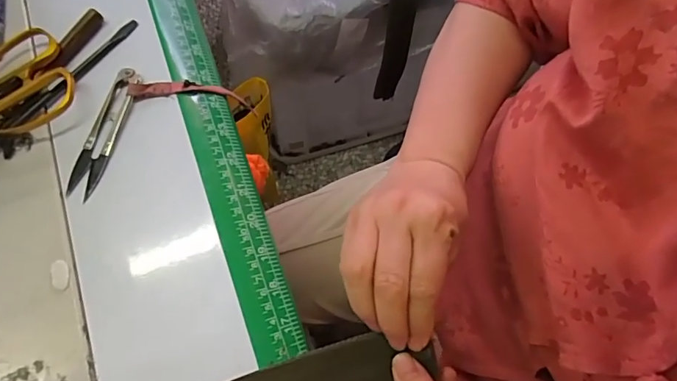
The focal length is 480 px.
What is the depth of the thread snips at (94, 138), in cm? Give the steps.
Endpoints: (128, 68), (67, 197)
Actual size ≈ 10.5 cm
Size in pixels = sqrt((128 - 67)^2 + (197 - 68)^2) = 143 px
Depth = focal length * actual size / size in pixels = 480 * 10.5 / 143 = 35.2 cm
